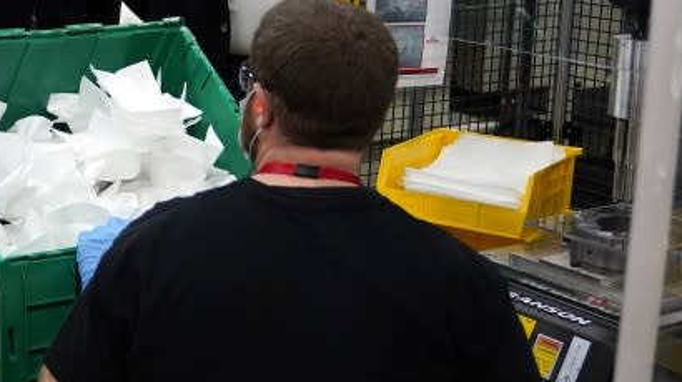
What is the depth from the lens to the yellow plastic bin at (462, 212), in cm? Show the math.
Opposite edges: (377, 175), (570, 205)
Actual span across the line of sight ≈ 30.7 cm
Apparent span = √((570 − 377)² + (205 − 175)²) = 195 px
Focal length ≈ 1330 px
Distance = focal length × actual span / apparent span = 1330 × 30.7 / 195 = 209.4 cm
